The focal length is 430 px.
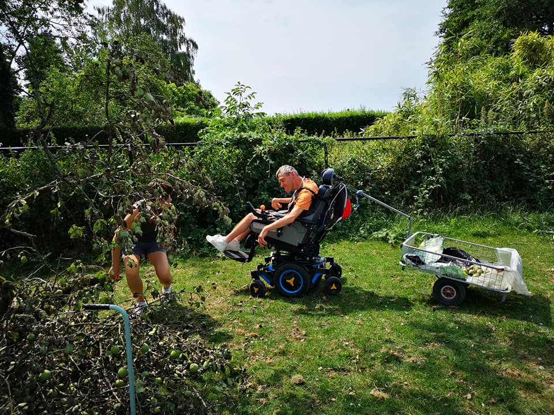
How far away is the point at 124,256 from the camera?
436 centimetres

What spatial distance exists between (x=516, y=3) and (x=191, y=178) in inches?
1046

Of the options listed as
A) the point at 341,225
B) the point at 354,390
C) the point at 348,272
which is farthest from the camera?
the point at 341,225

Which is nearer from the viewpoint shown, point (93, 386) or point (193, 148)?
point (93, 386)

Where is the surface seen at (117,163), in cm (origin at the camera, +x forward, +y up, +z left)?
(701, 71, 260)

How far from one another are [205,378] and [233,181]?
4.60 m

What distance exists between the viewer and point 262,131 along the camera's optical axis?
807 centimetres

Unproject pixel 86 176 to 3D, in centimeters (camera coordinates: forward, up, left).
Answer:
(288, 21, 128)

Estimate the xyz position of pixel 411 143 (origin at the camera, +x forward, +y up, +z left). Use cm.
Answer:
(827, 123, -258)

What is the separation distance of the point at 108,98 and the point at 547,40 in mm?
12621

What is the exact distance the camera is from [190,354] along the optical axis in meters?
3.23

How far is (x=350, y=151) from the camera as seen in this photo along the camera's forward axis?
8484 millimetres

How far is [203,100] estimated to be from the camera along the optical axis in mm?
3031

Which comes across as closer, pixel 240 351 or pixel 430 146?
pixel 240 351

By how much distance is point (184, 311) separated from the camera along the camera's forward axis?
144 inches

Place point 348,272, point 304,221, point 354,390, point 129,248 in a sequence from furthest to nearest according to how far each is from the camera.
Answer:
point 348,272, point 304,221, point 354,390, point 129,248

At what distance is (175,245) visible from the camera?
2852 mm

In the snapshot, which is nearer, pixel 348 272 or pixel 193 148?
pixel 348 272

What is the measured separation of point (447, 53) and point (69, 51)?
877cm

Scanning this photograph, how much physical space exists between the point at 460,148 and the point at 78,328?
24.6 ft

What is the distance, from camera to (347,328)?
13.9 feet

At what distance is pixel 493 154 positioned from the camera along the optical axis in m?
8.38

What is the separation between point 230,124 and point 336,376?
5922mm
